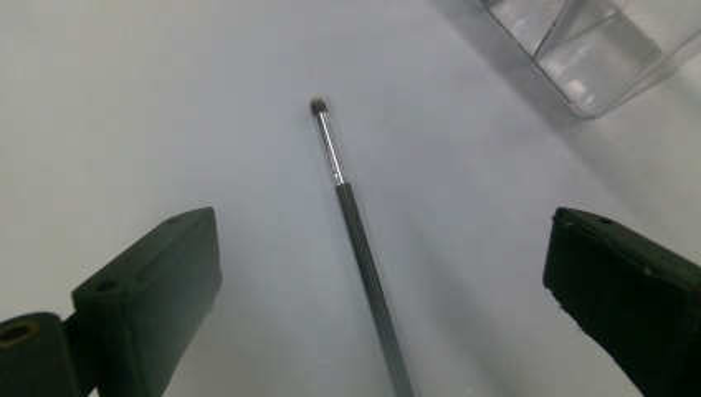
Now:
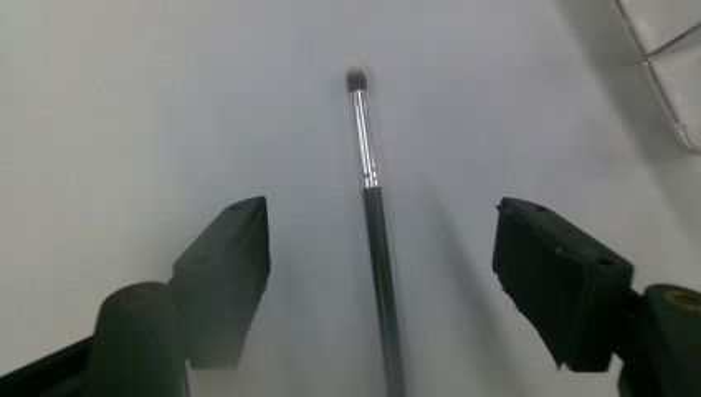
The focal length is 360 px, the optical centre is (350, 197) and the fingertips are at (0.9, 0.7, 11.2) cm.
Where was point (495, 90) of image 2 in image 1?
[428, 98]
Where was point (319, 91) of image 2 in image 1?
[290, 119]
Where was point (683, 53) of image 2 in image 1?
[554, 50]
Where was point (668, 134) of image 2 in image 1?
[564, 109]
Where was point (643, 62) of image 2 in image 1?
[531, 62]
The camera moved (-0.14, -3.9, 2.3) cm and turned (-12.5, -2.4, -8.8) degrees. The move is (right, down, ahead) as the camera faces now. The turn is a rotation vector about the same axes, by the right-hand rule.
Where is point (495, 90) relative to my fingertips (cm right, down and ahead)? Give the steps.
In image 1: (428, 98)
Lens distortion: small
Corrected for the turn = (428, 98) rotated by (12.5, 2.4, 8.8) degrees = (474, 21)
Disparity in y = 21 - 90 = -69 px
Pixels from centre = 21 - 197 = -176 px
Depth = (focal length · move down - pixels from centre · move ahead) / disparity = (360 · (-3.9) - (-176) · 2.3) / (-69) = (-1404 - (-404.8)) / (-69) = -999.2 / (-69) = 14.5 cm
Right of the camera = (x - centre x) · depth / focal length = (495 - 350) · 14.5 / 360 = 5.8 cm
Down from the camera = (y - centre y) · depth / focal length = (90 - 197) · 14.5 / 360 = -4.3 cm
From the fingertips = (right, down, depth) - fingertips = (5.8, -4.3, 14.5) - (0.9, 0.7, 11.2) = (4.9, -5.0, 3.3) cm
Between the fingers? no
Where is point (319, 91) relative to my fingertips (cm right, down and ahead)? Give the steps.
In image 1: (290, 119)
Lens distortion: small
Corrected for the turn = (290, 119) rotated by (12.5, 2.4, 8.8) degrees = (321, 24)
Disparity in y = 24 - 91 = -67 px
Pixels from centre = 24 - 197 = -173 px
Depth = (focal length · move down - pixels from centre · move ahead) / disparity = (360 · (-3.9) - (-173) · 2.3) / (-67) = (-1404 - (-397.9)) / (-67) = -1006.1 / (-67) = 15.0 cm
Right of the camera = (x - centre x) · depth / focal length = (319 - 350) · 15.0 / 360 = -1.3 cm
Down from the camera = (y - centre y) · depth / focal length = (91 - 197) · 15.0 / 360 = -4.4 cm
From the fingertips = (right, down, depth) - fingertips = (-1.3, -4.4, 15.0) - (0.9, 0.7, 11.2) = (-2.2, -5.1, 3.8) cm
Between the fingers? no
